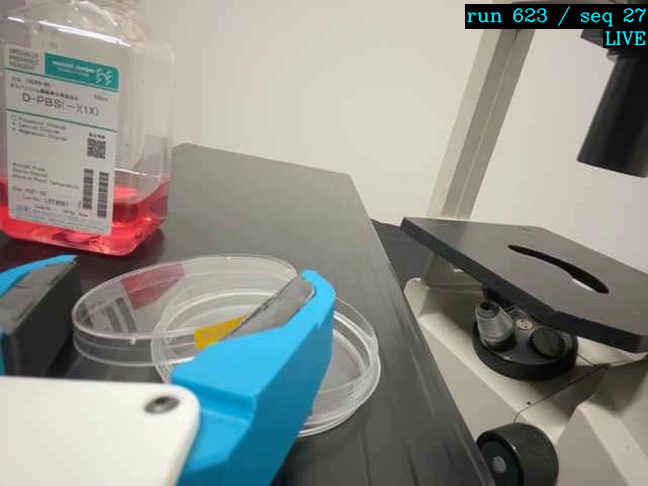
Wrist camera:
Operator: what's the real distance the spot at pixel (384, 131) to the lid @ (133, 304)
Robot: 983 mm
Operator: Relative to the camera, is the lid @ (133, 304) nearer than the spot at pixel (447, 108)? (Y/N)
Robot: Y
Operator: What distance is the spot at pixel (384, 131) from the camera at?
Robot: 1116 mm
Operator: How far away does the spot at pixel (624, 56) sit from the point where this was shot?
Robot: 294 mm
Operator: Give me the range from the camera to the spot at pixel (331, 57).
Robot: 1069 mm
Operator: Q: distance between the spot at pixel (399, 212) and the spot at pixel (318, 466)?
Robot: 1063 mm
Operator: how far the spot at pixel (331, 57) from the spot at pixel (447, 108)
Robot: 309 mm
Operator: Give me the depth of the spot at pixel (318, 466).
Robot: 151 mm
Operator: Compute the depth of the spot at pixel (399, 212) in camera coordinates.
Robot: 1183 mm
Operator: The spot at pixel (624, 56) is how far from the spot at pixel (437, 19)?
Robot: 838 mm
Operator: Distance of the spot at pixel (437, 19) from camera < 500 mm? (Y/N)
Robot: N
